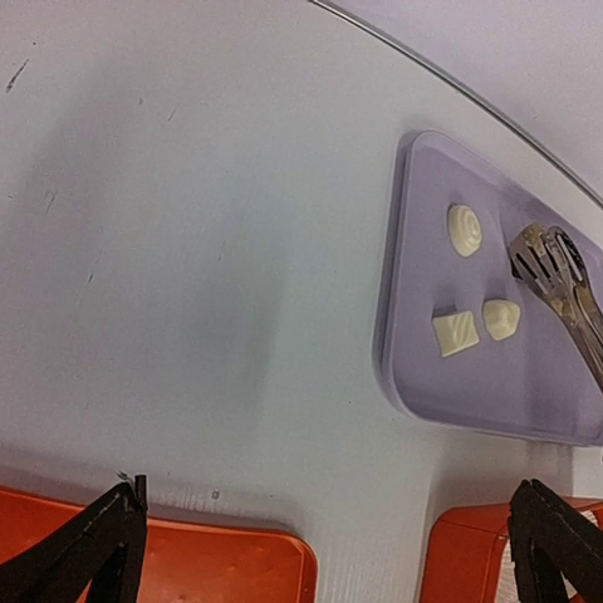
Which direction, left or right, would a camera pan that heads away from the swirl?
A) left
B) right

A) left

Is the orange lid lost if only the right half of the frame is kept?
A) no
B) yes

B) yes

Suppose the image were accidentally flipped left-to-right. On which side of centre would the swirl then be, left or right?
A) right
B) left

B) left

Viewed from the camera, which direction does the orange lid move if it trades places with the square: left or right?
A) right
B) left

A) right

If this photo were printed on thin paper, held up to a light and viewed from the back, on which side would the square be: right or left?
A) left
B) right

A) left

In 'the swirl is ___ the camera than the orange lid', which phrase, closer to or farther from, would make the sentence right?
A) farther from
B) closer to

A) farther from

